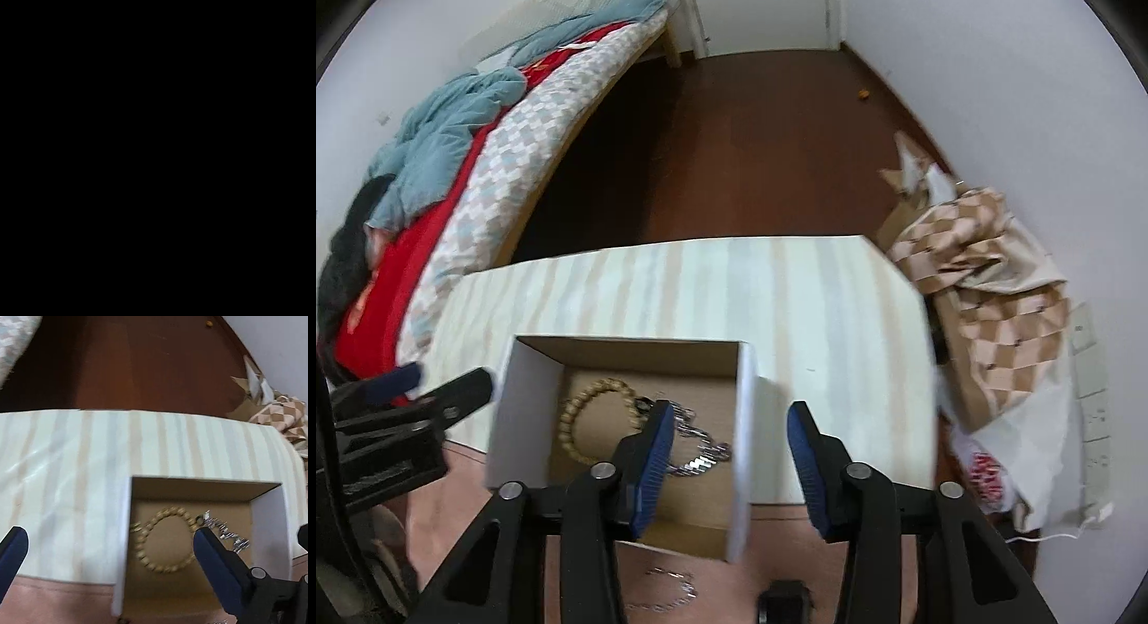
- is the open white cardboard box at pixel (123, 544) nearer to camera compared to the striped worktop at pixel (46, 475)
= Yep
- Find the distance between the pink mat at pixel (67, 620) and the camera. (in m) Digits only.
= 0.174
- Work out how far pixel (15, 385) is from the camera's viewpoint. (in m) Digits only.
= 0.778
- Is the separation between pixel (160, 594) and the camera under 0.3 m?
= Yep
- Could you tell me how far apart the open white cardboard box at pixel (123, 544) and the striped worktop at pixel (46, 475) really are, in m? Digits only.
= 0.141
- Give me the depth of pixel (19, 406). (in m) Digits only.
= 0.742
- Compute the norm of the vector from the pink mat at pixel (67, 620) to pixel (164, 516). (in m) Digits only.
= 0.164
